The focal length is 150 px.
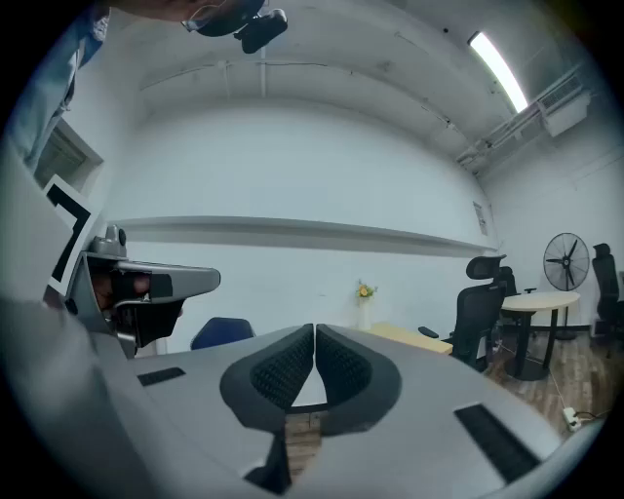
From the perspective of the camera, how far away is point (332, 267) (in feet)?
3.728

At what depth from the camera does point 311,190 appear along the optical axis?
1057 millimetres

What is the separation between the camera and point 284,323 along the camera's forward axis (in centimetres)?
98.3

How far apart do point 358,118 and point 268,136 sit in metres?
1.172

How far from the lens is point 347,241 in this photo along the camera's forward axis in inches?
47.55

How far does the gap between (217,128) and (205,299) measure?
155.6cm

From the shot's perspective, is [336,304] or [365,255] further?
[365,255]

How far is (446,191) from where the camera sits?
1513 millimetres

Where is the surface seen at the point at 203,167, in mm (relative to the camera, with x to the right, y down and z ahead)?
(-906, -668, 937)

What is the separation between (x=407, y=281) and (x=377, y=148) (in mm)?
1421

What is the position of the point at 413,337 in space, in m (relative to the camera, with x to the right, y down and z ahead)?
(0.619, 0.554, 0.736)

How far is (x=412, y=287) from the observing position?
127.2 centimetres

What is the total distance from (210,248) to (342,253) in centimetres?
103.2

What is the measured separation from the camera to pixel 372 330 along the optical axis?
0.937 meters

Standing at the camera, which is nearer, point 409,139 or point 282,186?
point 282,186

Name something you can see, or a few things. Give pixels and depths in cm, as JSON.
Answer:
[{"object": "table", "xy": [410, 337], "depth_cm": 74.1}]

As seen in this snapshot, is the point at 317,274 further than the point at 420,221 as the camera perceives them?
No

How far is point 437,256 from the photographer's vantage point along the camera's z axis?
143.2cm
